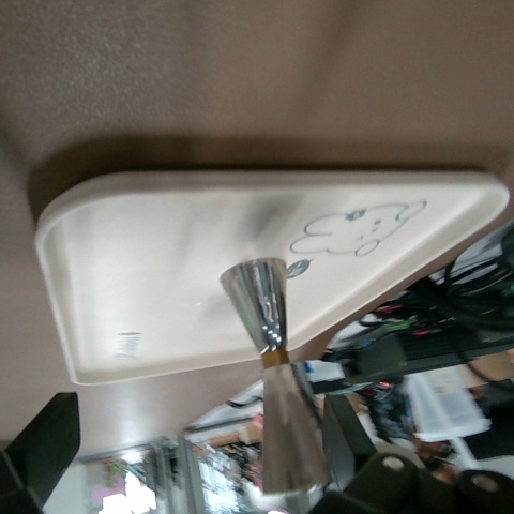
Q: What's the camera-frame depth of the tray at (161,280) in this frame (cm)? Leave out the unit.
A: 22.8
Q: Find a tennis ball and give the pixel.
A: tennis ball not found
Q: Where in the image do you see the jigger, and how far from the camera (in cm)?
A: (262,305), 23.5 centimetres
